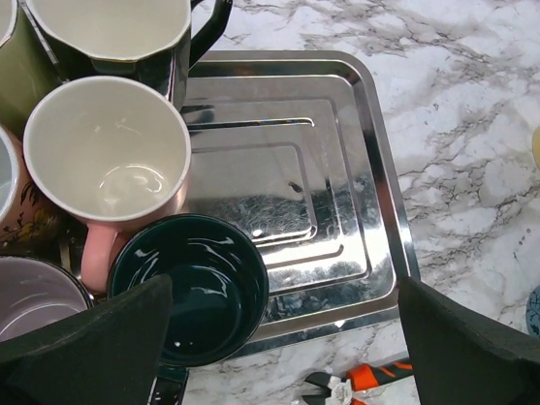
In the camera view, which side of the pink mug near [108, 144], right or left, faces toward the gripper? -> Right.
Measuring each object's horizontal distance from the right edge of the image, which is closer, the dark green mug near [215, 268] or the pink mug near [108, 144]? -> The dark green mug.
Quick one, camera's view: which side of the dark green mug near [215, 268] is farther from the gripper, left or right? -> Left.
